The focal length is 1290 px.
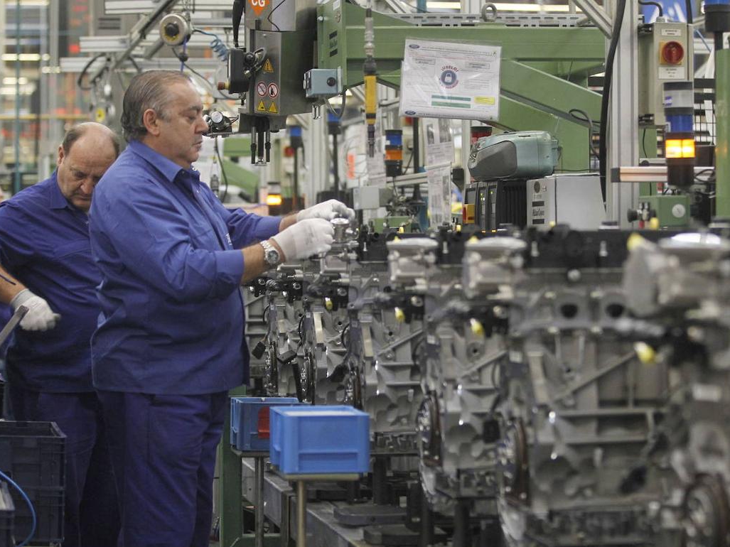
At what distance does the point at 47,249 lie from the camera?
515cm

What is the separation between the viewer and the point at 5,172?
14.9 meters

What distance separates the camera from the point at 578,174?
5.02m

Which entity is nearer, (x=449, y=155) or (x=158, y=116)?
(x=158, y=116)

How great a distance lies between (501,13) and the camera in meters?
5.93

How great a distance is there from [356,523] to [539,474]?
1.67 metres

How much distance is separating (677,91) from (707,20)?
1.03 feet

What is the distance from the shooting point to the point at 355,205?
742cm

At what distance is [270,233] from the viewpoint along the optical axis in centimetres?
469

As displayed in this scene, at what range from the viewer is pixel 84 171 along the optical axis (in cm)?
520

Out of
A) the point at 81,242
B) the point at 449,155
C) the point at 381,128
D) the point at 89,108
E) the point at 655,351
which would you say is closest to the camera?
the point at 655,351

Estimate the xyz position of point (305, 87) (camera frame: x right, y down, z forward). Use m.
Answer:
(-0.25, -0.79, 5.44)

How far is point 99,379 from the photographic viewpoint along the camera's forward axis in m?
4.11

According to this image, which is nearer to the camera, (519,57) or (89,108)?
(519,57)

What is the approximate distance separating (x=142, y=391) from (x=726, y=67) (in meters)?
2.00

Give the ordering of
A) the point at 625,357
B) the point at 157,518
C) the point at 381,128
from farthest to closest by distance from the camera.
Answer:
the point at 381,128, the point at 157,518, the point at 625,357

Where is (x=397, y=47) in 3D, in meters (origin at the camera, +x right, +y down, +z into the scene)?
(0.14, -0.98, 5.55)

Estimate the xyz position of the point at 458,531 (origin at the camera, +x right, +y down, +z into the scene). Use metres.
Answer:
(0.27, 0.74, 3.68)

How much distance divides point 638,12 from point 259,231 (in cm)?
161

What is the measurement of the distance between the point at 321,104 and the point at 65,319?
1.45 meters

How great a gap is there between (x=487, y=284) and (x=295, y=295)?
2542mm

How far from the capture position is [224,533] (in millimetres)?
5753

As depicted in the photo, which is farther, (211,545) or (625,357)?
(211,545)
